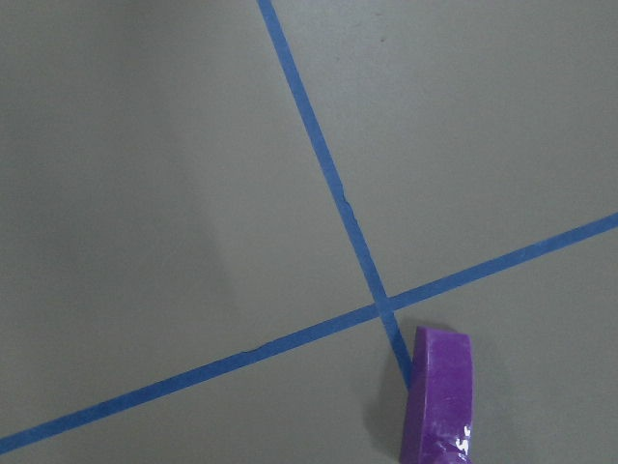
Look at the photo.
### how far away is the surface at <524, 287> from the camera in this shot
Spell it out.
Thirty-three centimetres

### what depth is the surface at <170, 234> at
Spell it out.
Thirty-two centimetres

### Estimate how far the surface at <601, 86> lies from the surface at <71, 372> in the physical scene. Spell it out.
Forty-five centimetres

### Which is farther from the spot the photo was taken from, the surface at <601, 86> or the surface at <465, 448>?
The surface at <601, 86>

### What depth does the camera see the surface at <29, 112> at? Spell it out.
Thirty-three centimetres

